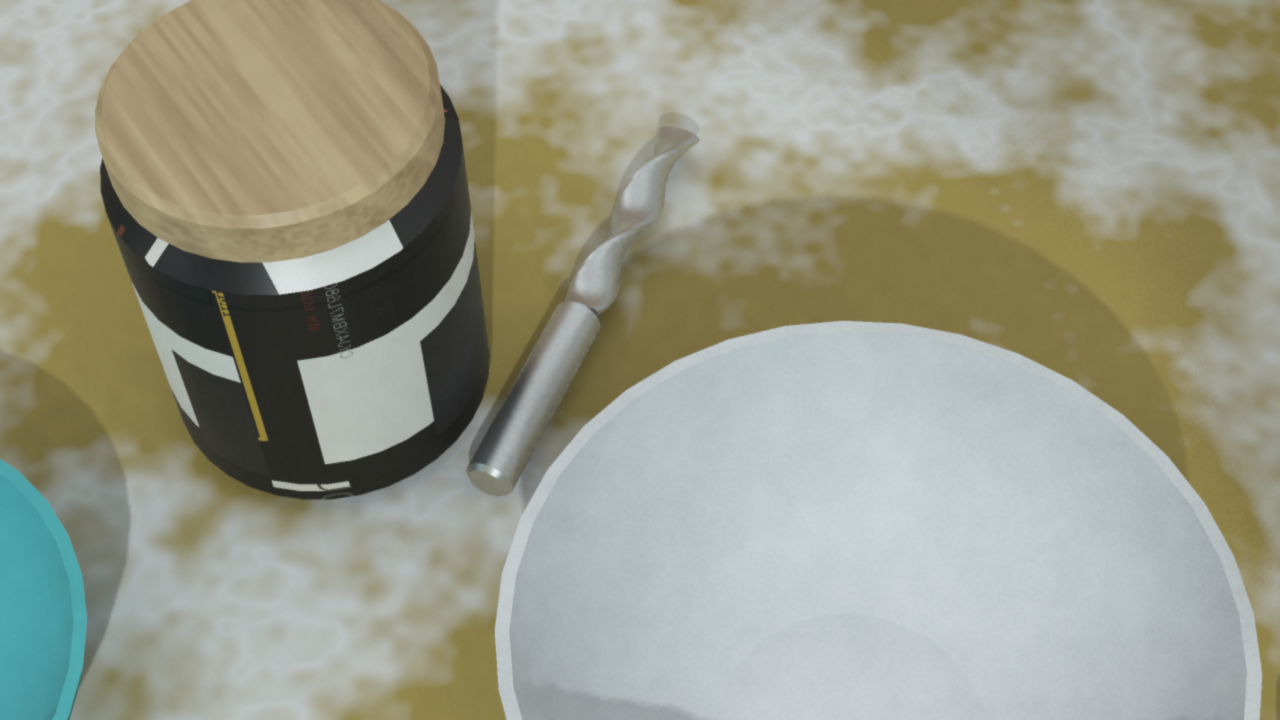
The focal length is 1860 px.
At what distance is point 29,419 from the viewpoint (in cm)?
48.7

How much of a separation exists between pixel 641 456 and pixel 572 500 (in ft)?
0.075

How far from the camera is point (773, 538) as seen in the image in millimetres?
449

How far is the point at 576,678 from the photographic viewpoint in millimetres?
411

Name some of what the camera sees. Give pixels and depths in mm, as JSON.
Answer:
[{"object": "jar", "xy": [298, 238], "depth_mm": 390}]

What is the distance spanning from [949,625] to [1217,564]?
72 mm

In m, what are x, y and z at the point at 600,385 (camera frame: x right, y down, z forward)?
(-0.010, 0.007, 0.492)

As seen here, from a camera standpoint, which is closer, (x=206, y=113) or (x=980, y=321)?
(x=206, y=113)

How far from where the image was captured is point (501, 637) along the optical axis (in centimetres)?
38.3

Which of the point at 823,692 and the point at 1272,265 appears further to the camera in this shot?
the point at 1272,265

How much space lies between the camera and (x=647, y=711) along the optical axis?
0.425 metres

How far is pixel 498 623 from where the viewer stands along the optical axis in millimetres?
385

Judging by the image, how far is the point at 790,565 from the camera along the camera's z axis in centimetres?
45.0

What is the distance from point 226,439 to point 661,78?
183 millimetres

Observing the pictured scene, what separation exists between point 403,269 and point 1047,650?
0.172m

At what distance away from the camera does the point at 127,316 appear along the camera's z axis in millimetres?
507

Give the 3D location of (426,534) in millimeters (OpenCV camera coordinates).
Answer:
(-53, 44, 465)

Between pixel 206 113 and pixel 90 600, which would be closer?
pixel 206 113
